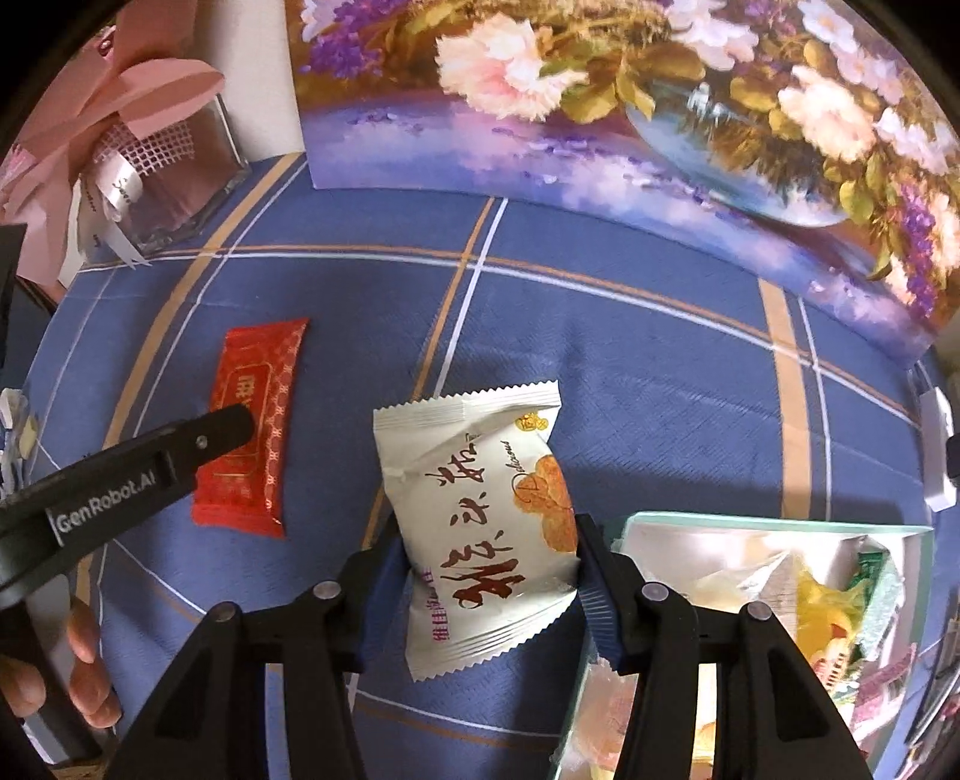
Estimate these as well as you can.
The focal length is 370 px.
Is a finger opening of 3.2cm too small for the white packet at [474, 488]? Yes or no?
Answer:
yes
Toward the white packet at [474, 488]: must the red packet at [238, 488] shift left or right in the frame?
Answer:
right
